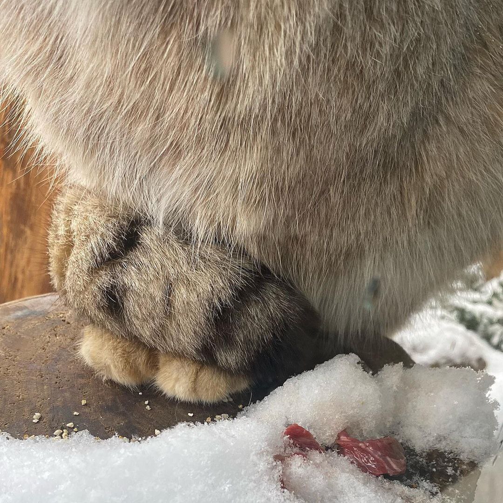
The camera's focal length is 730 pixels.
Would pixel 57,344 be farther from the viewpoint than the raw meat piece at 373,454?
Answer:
Yes.
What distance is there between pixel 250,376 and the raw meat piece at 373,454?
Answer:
6.7 centimetres.
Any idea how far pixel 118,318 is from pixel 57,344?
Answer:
7.2 centimetres.
